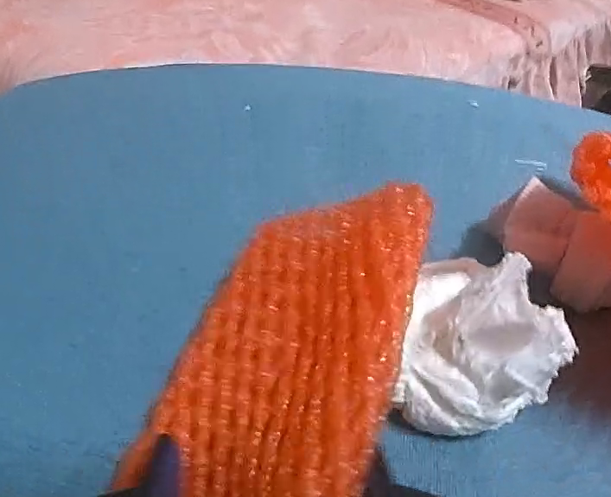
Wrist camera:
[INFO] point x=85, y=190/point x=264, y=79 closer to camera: Point x=85, y=190
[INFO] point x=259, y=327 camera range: 13.2 cm
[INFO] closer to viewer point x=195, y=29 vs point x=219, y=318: Point x=219, y=318
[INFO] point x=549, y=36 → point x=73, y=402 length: 93.0 cm
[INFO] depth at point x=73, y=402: 14.5 cm
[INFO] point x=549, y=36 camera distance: 80.8 cm
